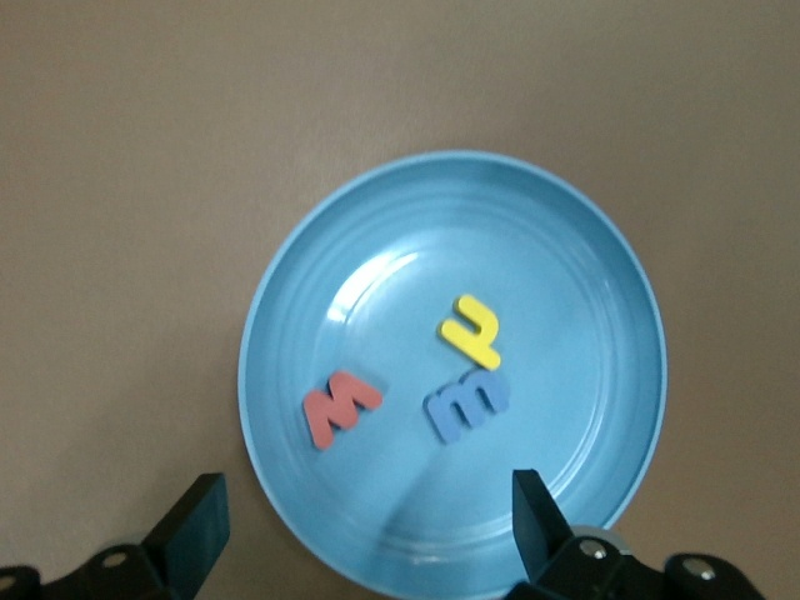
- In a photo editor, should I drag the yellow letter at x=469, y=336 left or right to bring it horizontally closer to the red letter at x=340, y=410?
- left
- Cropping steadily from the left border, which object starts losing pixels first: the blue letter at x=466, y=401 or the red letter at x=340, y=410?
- the red letter
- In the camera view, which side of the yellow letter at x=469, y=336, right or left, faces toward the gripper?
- left
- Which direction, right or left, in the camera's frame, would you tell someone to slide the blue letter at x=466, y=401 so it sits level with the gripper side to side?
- left
